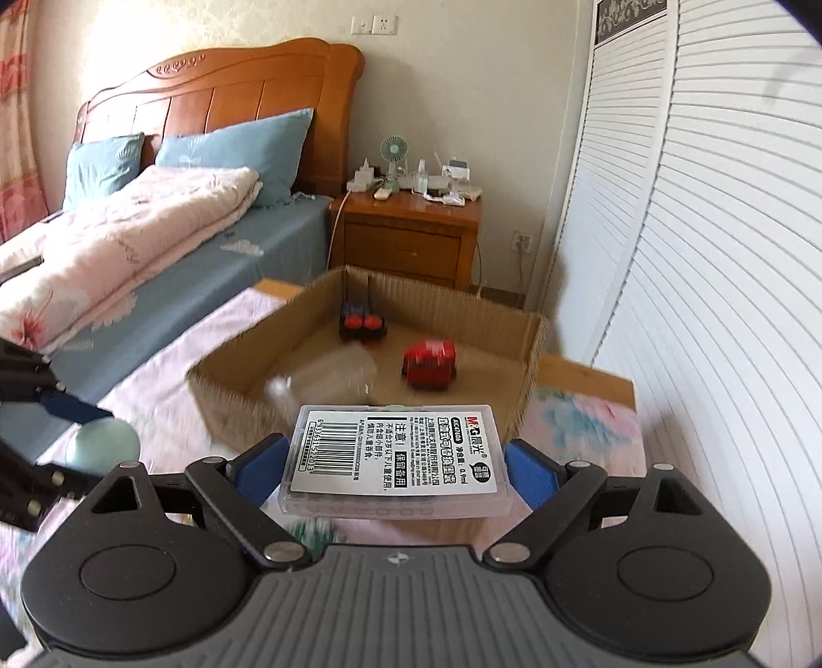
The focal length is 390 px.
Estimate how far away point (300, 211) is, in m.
1.114
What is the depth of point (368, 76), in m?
1.171
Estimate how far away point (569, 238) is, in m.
1.207
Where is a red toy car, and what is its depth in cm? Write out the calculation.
Pixel: (429, 363)
Endpoints: (403, 364), (455, 364)
Span in the image = 455 − 403 = 52 px
Real span ≈ 5.0 cm
Distance = focal length × real span ÷ span in the image = 390 × 5.0 ÷ 52 = 37.5 cm
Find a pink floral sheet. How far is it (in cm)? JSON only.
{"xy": [569, 427], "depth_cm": 35.5}
